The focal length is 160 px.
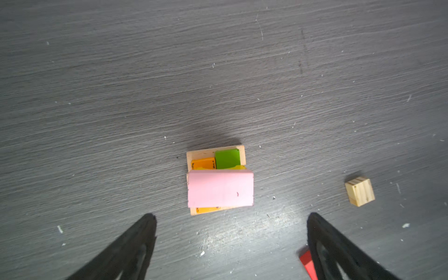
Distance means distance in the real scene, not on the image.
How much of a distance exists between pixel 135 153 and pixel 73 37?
156mm

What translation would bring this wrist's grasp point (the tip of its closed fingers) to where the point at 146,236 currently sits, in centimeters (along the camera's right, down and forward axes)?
(-4.5, 0.2, -0.7)

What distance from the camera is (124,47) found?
8.00 inches

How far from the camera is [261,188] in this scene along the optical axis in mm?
220

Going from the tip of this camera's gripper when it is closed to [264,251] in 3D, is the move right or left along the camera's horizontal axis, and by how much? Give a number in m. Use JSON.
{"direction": "right", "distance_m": 0.051}

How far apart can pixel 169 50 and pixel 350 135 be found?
11.22 inches

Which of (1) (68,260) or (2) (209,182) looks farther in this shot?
(1) (68,260)

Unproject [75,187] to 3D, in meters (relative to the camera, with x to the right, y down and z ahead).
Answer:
(-0.190, 0.061, 0.193)

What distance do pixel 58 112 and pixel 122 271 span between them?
21.7cm

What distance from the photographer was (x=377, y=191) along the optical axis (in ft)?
0.791

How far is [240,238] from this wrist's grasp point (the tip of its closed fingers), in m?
0.148

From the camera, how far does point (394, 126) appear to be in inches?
9.72

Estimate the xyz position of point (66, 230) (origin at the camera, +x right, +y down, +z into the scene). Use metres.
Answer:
(-0.199, 0.110, 0.192)

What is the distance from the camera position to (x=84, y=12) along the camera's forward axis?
0.198 m

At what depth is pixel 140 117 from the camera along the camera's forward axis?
204mm

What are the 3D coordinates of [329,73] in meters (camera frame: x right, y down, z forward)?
(0.151, -0.085, 0.236)

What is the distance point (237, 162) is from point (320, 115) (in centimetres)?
14.4

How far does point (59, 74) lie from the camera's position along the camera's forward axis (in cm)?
19.4

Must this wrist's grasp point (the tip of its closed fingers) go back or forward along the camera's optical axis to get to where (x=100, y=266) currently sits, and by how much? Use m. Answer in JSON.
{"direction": "back", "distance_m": 0.035}

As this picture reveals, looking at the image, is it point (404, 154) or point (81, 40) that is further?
point (404, 154)

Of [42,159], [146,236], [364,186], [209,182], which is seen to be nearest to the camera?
[146,236]

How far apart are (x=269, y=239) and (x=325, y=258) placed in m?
0.162

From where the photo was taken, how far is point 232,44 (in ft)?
0.720

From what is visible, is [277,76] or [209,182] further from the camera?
[277,76]

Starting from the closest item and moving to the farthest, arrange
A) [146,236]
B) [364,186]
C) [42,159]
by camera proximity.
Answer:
1. [146,236]
2. [42,159]
3. [364,186]

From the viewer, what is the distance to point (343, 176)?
0.235m

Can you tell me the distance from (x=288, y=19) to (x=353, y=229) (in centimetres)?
30.8
